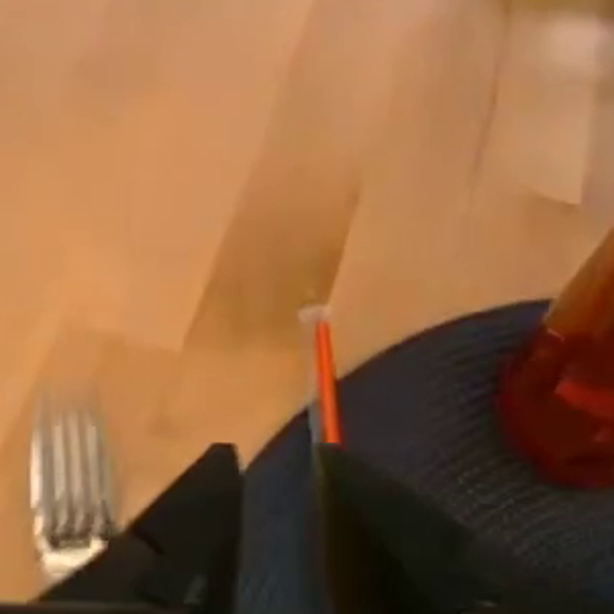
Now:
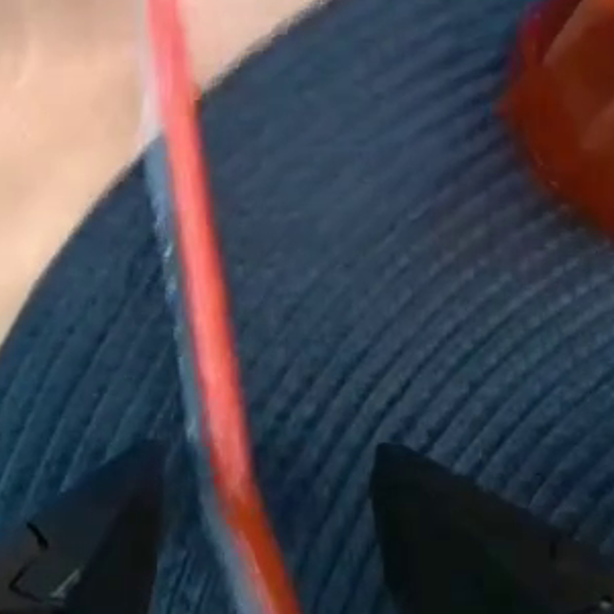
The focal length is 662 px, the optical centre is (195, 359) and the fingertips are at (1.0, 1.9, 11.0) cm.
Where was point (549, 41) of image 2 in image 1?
[515, 375]
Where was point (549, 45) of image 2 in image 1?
[515, 376]
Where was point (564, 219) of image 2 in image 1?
[522, 466]
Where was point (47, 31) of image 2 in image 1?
[262, 341]
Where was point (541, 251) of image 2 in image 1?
[510, 482]
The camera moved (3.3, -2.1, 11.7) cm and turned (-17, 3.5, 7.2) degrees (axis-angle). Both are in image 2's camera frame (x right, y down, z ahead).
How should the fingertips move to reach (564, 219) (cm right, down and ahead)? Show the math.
Same point in image 1: (522, 466)
Lens distortion: small
Without the rotation = (522, 466) rotated by (17, -3.5, -7.2) degrees = (473, 230)
Shift in x = 473 − 564 = -91 px
Pixels from centre = 473 − 195 = 278 px
Depth = (focal length × move right − pixels from centre × move ahead) / shift = (662 × 3.3 − 278 × 11.7) / (-91) = (2184.6 − 3252.6) / (-91) = -1068 / (-91) = 11.7 cm
Right of the camera = (x − centre x) × depth / focal length = (564 − 195) × 11.7 / 662 = 6.5 cm
Down from the camera = (y − centre y) × depth / focal length = (219 − 359) × 11.7 / 662 = -2.5 cm
From the fingertips = (right, down, depth) − fingertips = (6.5, -2.5, 11.7) − (1.0, 1.9, 11.0) = (5.5, -4.4, 0.7) cm
Between the fingers? no
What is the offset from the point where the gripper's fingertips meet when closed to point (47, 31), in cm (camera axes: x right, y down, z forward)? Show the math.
Same point in image 1: (262, 341)
Lens distortion: small
Without the rotation = (262, 341) rotated by (17, -3.5, -7.2) degrees = (208, 131)
Shift in x = 208 − 47 = 161 px
Pixels from centre = 208 − 195 = 13 px
Depth = (focal length × move right − pixels from centre × move ahead) / shift = (662 × 3.3 − 13 × 11.7) / 161 = (2184.6 − 152.1) / 161 = 2032.5 / 161 = 12.6 cm
Right of the camera = (x − centre x) × depth / focal length = (47 − 195) × 12.6 / 662 = -2.8 cm
Down from the camera = (y − centre y) × depth / focal length = (31 − 359) × 12.6 / 662 = -6.2 cm
From the fingertips = (right, down, depth) − fingertips = (-2.8, -6.2, 12.6) − (1.0, 1.9, 11.0) = (-3.8, -8.1, 1.6) cm
Between the fingers? no
